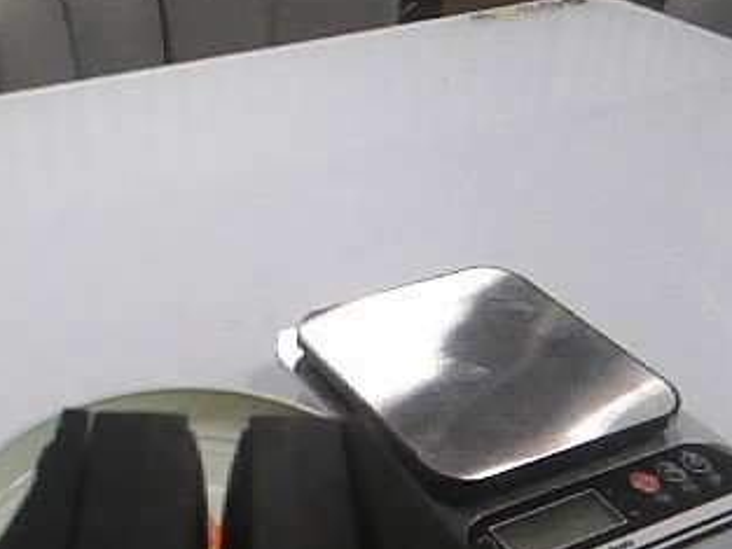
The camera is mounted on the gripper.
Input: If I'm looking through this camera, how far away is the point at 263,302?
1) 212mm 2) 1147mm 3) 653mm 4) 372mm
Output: 3) 653mm
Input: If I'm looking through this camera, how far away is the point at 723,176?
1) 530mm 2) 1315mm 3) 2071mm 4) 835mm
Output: 4) 835mm
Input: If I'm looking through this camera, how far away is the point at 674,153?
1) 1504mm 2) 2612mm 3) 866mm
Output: 3) 866mm
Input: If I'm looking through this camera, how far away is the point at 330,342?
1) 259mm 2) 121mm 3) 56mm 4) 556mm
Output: 4) 556mm
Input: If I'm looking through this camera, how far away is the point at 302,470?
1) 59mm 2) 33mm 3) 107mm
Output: 3) 107mm
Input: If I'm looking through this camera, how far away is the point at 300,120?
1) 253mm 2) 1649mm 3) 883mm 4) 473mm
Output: 3) 883mm
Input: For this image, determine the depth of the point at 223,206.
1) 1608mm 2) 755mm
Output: 2) 755mm
